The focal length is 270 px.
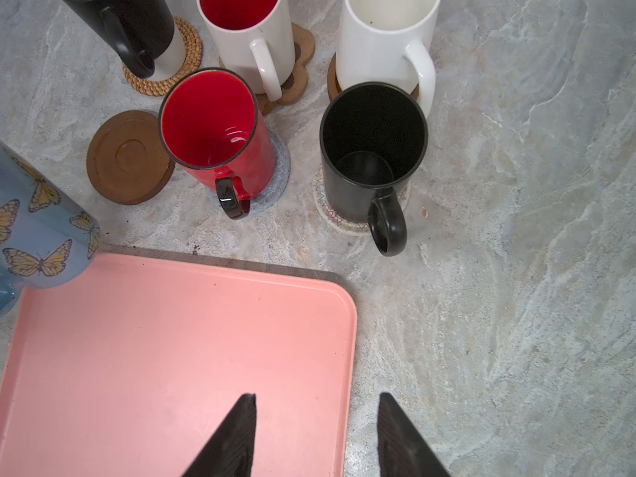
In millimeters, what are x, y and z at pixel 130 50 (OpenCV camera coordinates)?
(-180, -168, 263)

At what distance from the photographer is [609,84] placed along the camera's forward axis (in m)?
0.315

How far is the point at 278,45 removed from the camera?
0.926ft

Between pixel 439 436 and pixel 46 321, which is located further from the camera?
pixel 46 321

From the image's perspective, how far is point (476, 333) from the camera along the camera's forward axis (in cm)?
27.2

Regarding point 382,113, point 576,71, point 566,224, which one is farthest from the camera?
point 576,71

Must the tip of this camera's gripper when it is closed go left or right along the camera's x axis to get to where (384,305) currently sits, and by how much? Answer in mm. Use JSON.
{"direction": "right", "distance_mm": 74}

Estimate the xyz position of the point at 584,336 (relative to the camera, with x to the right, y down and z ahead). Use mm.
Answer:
(262, 91, 265)

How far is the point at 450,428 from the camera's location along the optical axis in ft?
0.839

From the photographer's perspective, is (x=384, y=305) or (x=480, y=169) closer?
(x=384, y=305)

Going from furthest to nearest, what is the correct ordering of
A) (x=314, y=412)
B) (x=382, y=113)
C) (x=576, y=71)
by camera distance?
(x=576, y=71), (x=314, y=412), (x=382, y=113)

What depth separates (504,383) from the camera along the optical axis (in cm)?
26.1

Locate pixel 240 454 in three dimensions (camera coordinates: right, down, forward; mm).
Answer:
(-21, 55, 69)

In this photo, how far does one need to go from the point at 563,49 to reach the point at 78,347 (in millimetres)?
638

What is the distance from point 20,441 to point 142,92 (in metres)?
0.409

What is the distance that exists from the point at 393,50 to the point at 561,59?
0.226 metres

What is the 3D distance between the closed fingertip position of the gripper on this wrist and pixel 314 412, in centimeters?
20.5

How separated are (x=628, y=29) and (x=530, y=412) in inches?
15.94

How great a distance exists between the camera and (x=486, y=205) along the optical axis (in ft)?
0.974

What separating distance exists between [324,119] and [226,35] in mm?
135

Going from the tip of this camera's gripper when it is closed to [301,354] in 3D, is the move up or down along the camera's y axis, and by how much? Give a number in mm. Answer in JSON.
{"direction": "down", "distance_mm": 59}

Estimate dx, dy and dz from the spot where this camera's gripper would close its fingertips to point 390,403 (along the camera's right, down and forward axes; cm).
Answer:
(2.7, -0.8, -0.9)

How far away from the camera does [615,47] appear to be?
323 millimetres

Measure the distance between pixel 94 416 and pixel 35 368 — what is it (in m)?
0.093

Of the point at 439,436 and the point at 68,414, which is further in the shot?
the point at 68,414

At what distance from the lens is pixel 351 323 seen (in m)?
0.274

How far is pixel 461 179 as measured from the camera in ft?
0.998
